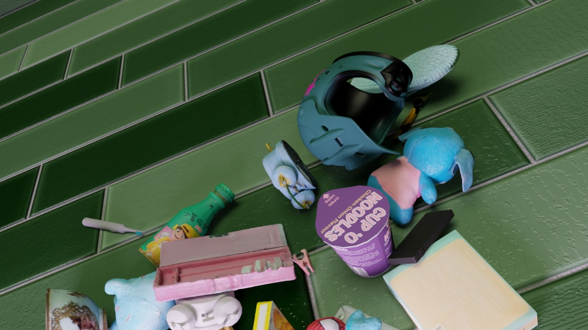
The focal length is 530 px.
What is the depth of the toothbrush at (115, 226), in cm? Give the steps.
Opposite edges: (81, 221), (142, 232)
Real size parallel to the image plane ≈ 13.8 cm
Apparent size = √((142 - 81)² + (232 - 221)²) = 62 px
Depth = focal length × real size / apparent size = 530 × 13.8 / 62 = 118.0 cm
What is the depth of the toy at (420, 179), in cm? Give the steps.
Opposite edges: (368, 185), (459, 134)
Real size parallel to the image plane ≈ 19.0 cm
Apparent size = √((459 - 368)² + (185 - 134)²) = 104 px
Depth = focal length × real size / apparent size = 530 × 19.0 / 104 = 96.8 cm
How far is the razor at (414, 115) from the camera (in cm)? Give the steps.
Opposite edges: (422, 95), (396, 138)
Real size parallel to the image plane ≈ 10.6 cm
Apparent size = √((422 - 396)² + (138 - 95)²) = 50 px
Depth = focal length × real size / apparent size = 530 × 10.6 / 50 = 112.4 cm
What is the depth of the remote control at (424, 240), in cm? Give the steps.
Opposite edges: (447, 209), (398, 265)
Real size parallel to the image plane ≈ 12.2 cm
Apparent size = √((447 - 398)² + (265 - 209)²) = 74 px
Depth = focal length × real size / apparent size = 530 × 12.2 / 74 = 87.4 cm
